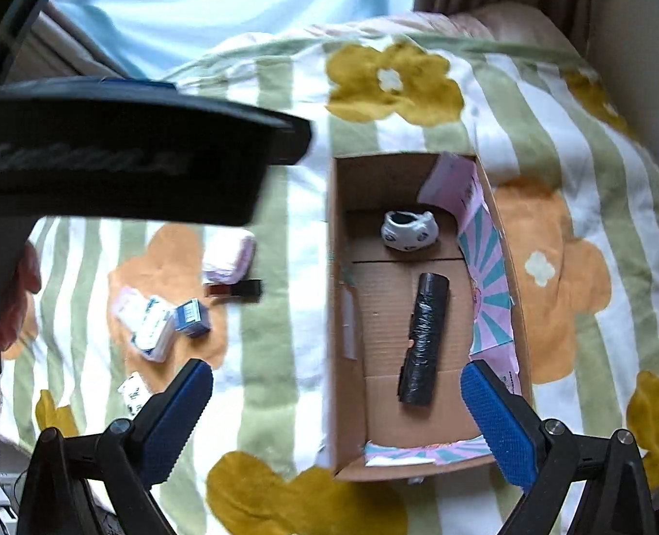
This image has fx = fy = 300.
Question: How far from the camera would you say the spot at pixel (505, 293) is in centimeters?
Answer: About 23.9 centimeters.

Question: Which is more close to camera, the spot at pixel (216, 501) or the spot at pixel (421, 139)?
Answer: The spot at pixel (216, 501).

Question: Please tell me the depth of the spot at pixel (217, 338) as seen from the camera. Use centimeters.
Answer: About 36.4 centimeters.

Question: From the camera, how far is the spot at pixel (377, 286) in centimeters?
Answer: About 34.9 centimeters.

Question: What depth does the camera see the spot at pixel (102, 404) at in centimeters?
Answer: About 33.8 centimeters.

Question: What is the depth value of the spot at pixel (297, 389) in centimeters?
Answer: About 32.6 centimeters.

